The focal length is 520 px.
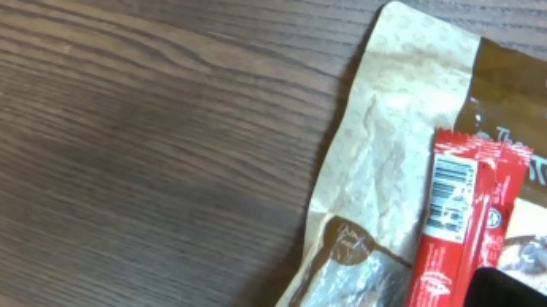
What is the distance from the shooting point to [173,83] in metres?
0.247

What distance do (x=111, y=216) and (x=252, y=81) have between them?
100 mm

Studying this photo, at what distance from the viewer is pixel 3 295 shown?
0.877 feet

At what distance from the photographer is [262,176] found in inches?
10.04

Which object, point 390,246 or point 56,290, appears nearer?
point 390,246

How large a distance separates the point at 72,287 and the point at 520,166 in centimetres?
21.7

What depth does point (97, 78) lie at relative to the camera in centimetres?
24.7

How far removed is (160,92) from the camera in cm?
24.8

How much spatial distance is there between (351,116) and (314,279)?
7.5cm

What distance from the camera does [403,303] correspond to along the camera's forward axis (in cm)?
23.7

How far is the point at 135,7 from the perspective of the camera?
0.241 meters

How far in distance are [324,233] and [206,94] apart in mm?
85

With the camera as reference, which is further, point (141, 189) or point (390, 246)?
point (141, 189)

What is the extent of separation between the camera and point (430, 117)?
227 millimetres

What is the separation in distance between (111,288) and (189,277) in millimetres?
42

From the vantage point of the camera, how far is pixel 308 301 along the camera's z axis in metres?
0.243

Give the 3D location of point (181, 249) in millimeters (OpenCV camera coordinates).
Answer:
(-47, 49, 261)

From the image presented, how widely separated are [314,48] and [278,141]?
4.7 cm

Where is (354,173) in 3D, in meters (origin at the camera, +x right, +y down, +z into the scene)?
(0.034, 0.008, 0.237)

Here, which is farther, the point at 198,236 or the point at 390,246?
the point at 198,236

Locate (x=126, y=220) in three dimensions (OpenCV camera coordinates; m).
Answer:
(-0.076, 0.035, 0.259)
